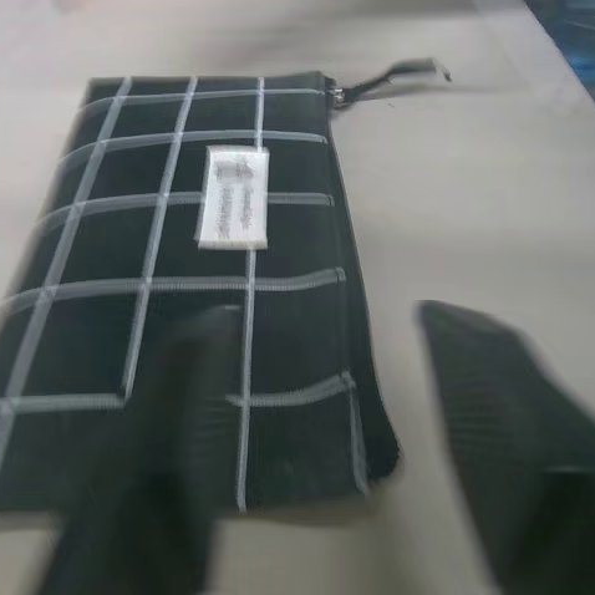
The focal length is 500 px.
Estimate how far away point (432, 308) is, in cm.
9.6
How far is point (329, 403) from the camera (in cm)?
12.4
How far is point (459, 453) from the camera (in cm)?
7.9
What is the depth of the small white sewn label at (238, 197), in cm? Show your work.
Physical size ≈ 2.2 cm
Endpoints: (203, 197), (266, 198)
Apparent size = √((266 - 203)² + (198 - 197)²) = 63 px
Depth = focal length × physical size / apparent size = 500 × 2.2 / 63 = 17.5 cm
